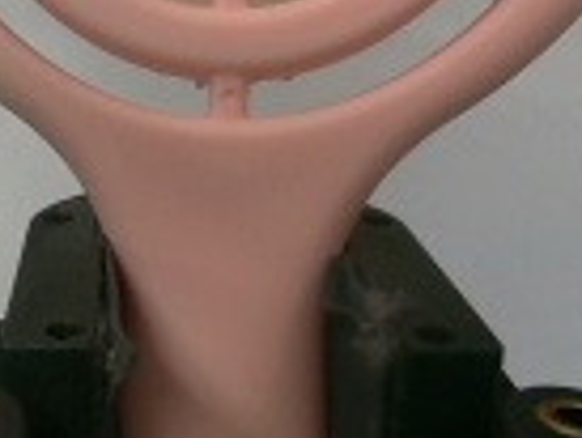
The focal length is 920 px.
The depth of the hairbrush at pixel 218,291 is 8.8 cm.
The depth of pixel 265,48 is 8.3 cm.
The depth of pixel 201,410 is 8.9 cm.
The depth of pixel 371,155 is 8.8 cm.
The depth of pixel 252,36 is 8.3 cm.
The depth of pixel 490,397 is 7.8 cm.
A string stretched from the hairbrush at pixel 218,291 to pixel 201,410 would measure 1.2 cm.
